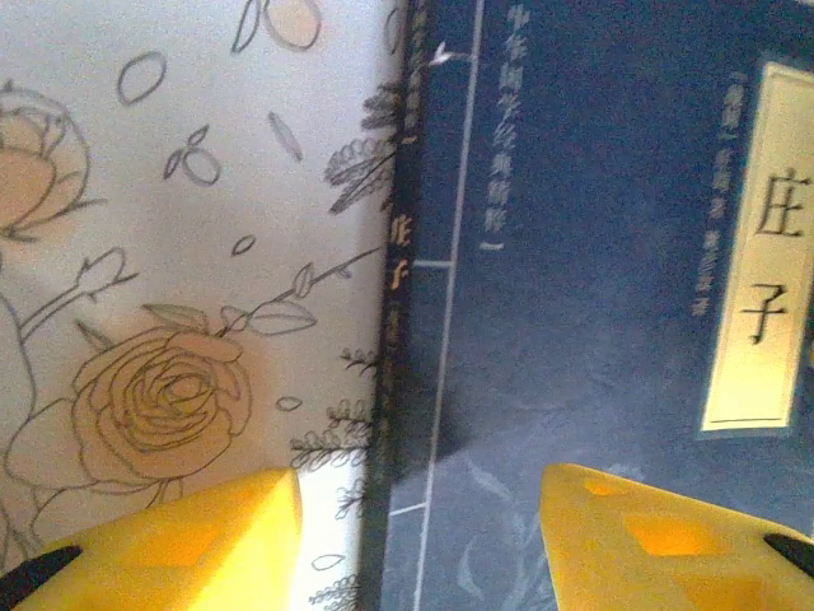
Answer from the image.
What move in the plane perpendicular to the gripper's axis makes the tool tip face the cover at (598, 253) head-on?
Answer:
Right: 3.8 cm, up: 3.6 cm.
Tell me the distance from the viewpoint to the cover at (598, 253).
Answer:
10.6 cm.
